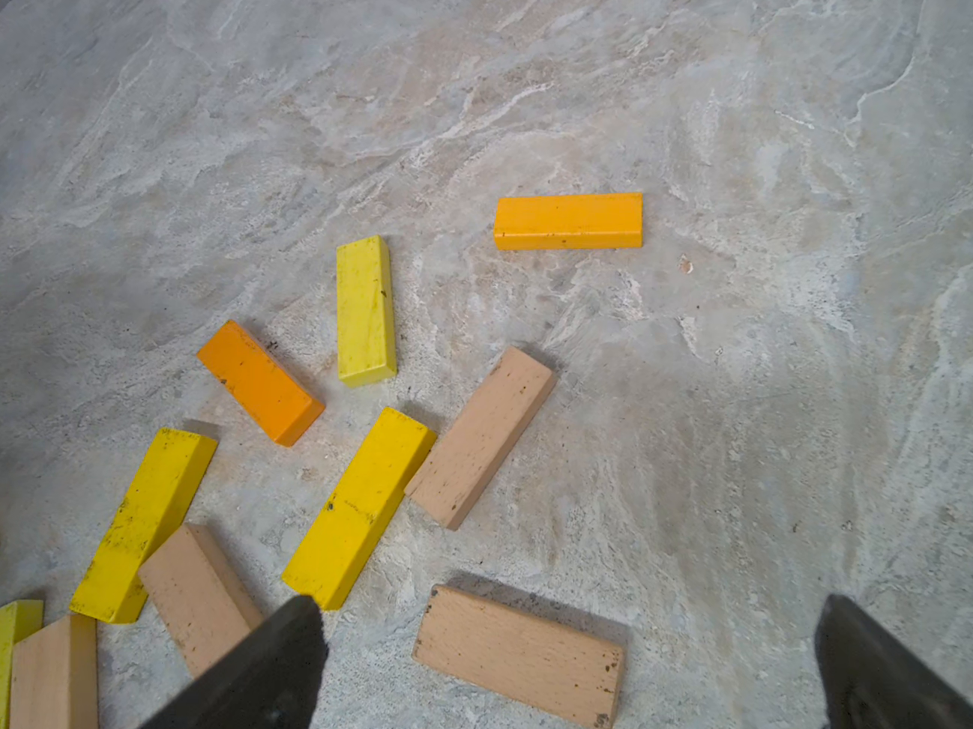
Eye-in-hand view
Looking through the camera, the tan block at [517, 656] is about 0.21 m away.
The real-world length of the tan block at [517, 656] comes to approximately 0.09 m.
